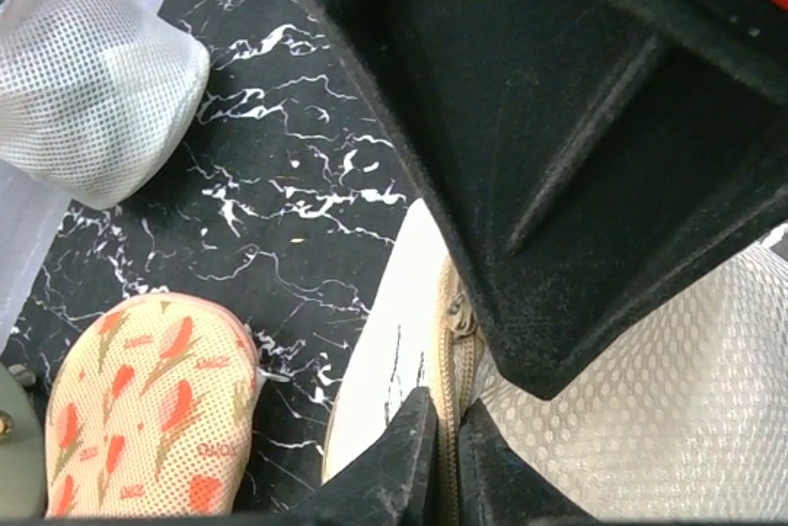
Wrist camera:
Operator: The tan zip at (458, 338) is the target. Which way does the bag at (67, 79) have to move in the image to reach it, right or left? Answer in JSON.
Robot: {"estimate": "right"}
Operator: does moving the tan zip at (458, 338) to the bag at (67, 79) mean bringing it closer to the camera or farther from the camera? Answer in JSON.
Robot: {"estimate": "farther"}
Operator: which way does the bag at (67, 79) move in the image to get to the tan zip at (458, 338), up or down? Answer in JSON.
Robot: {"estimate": "down"}
